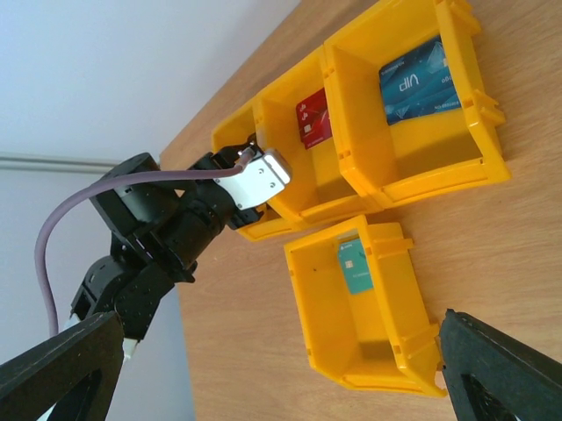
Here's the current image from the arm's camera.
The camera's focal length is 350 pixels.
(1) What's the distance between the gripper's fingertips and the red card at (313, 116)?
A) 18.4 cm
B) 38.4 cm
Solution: B
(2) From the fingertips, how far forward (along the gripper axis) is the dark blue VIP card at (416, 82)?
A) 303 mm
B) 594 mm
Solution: A
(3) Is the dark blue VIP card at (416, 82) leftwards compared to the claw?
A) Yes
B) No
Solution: B
